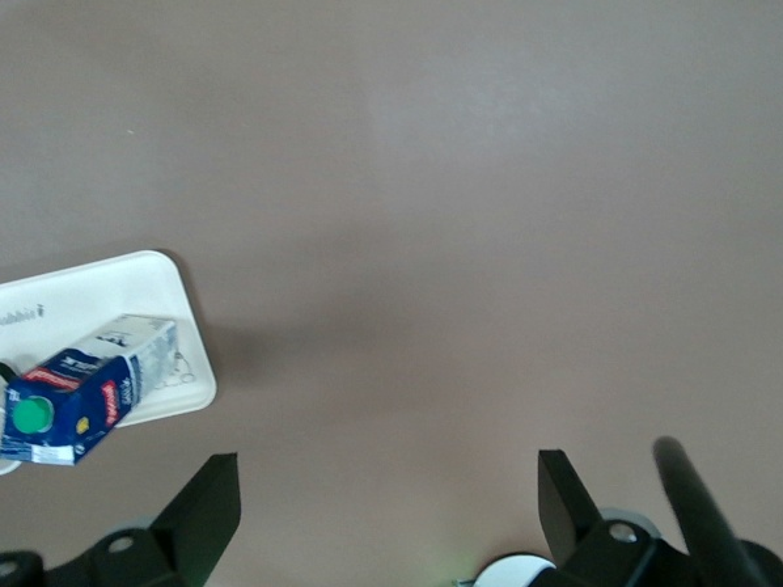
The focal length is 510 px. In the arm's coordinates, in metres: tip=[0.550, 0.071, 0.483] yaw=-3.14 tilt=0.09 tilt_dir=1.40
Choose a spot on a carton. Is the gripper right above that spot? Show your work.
Carton: at (81, 391)
Going straight down, the gripper lands at: (415, 242)
Error right in the picture ≈ -0.316 m
Error up in the picture ≈ -0.112 m
Picture right, in the arm's axes = (cos(yaw), sin(yaw)) = (cos(-3.14), sin(-3.14)) = (-1.000, -0.002)
Picture up, in the arm's axes = (-sin(yaw), cos(yaw)) = (0.002, -1.000)
Move = error right · picture right + error up · picture up = -0.316 · (-1.000, -0.002) + (-0.112) · (0.002, -1.000) = (0.316, 0.113) m
Target = tip + move = (0.550, 0.071) + (0.316, 0.113) = (0.866, 0.184) m
Distance to move = √(0.316² + 0.113²) = 0.336 m
Lined up (within 0.02 m)? 0.336 ≥ 0.02, so no
